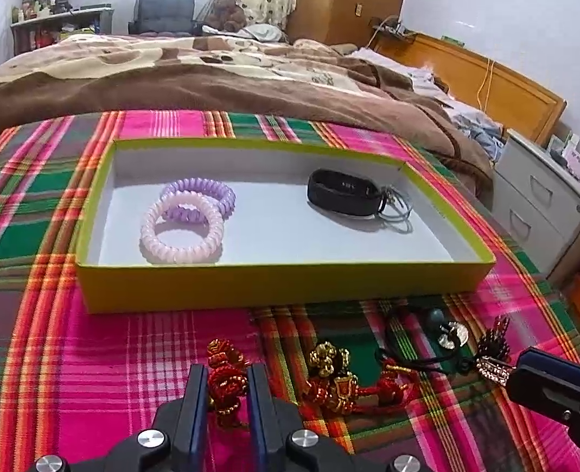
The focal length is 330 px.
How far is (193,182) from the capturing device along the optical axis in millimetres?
245

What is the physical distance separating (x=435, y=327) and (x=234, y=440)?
5.58 inches

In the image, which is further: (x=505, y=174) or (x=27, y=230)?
(x=505, y=174)

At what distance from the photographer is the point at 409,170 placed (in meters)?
0.327

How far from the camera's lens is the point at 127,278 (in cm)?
13.5

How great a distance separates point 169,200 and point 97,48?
114.7 centimetres

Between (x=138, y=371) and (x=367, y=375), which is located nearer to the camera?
(x=138, y=371)

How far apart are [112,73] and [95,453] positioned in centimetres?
82.8

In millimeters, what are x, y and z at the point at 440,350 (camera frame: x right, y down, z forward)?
(98, 67, 187)

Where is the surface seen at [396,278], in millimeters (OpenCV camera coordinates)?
(65, 24, 195)

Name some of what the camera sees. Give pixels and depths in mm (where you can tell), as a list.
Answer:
- plaid cloth (16,341): 116 mm
- black band (342,193)
- yellow tray (277,281): 164 mm
- red-and-gold knotted bracelet (227,387)

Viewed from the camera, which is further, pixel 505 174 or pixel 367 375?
pixel 505 174

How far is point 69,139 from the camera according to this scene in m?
0.289

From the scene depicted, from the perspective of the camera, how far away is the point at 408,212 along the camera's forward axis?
30.8 cm

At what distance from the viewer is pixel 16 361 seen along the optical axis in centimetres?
10.9

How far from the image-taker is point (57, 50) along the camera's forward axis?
2.575ft

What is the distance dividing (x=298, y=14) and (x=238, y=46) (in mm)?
1491

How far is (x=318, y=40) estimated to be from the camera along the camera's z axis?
2113mm
